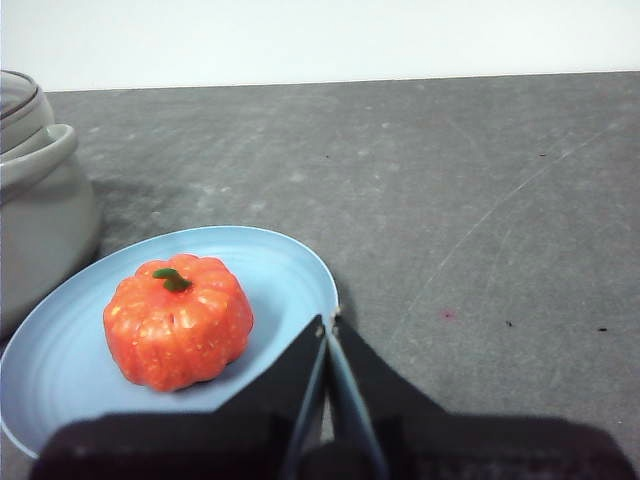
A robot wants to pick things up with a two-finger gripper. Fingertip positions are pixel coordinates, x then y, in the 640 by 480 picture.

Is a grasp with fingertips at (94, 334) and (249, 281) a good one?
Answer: Yes

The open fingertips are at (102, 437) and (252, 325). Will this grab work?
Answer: No

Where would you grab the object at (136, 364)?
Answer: [[92, 348], [251, 284]]

